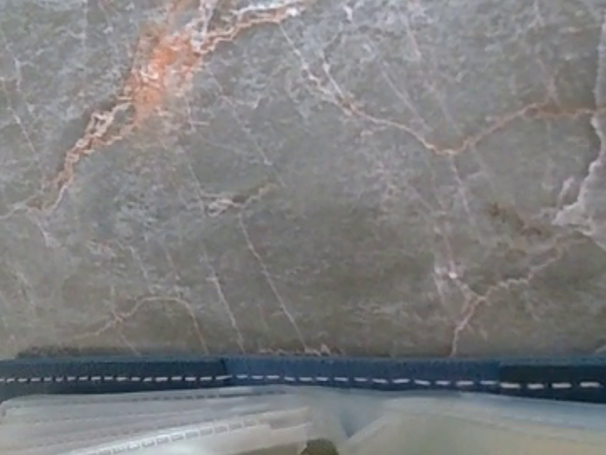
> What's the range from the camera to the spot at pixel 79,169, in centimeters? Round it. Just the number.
11
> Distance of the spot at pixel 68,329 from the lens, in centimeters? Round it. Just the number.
12
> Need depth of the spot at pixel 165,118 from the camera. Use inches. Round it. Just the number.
4
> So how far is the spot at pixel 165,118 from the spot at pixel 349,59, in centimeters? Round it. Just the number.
3
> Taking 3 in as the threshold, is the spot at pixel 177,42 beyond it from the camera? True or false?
True.
